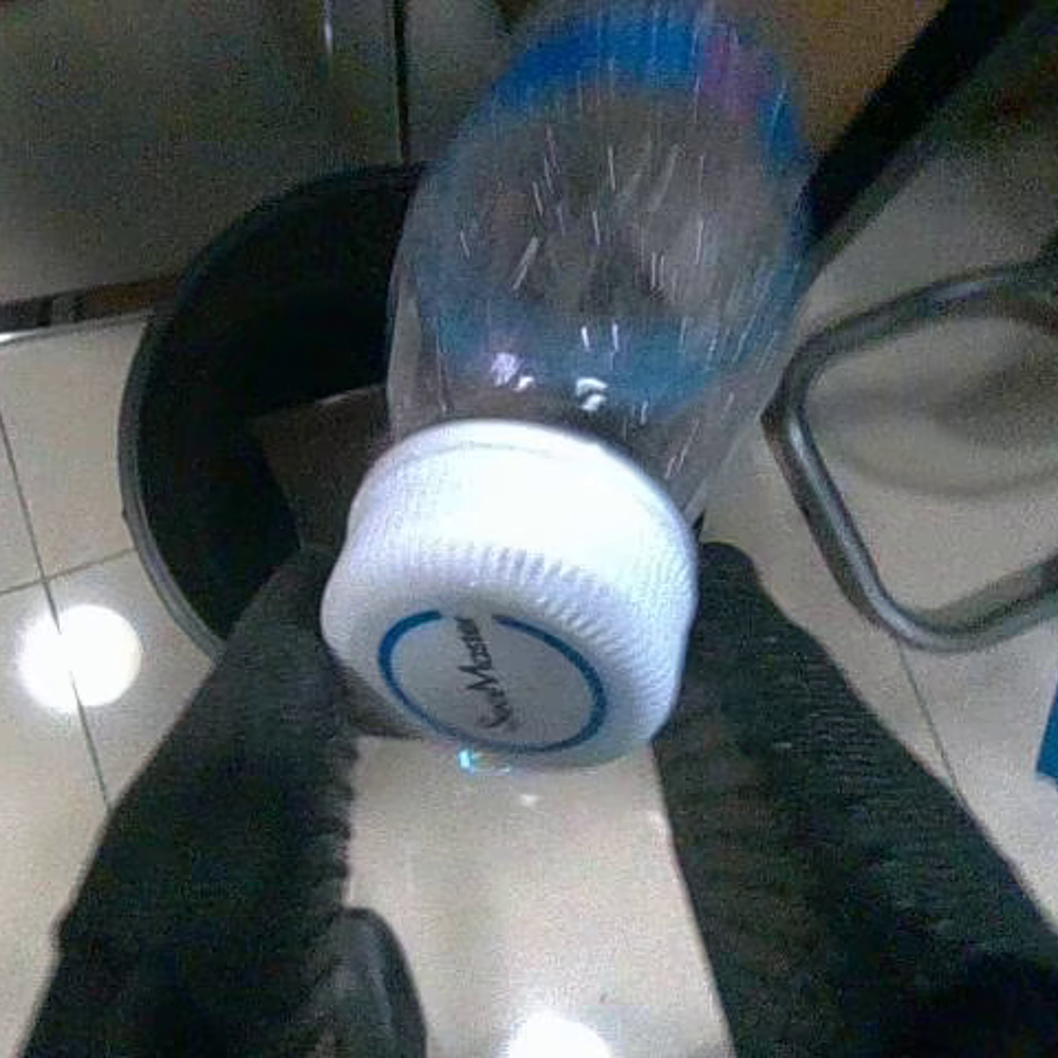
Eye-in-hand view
line length the plastic bottle near x=594, y=276 to the white cap near x=512, y=594 ... 0.041 meters
the white cap observed depth ... 0.064 meters
the plastic bottle camera distance ... 0.090 meters
grip width for the white cap ... 0.028 meters
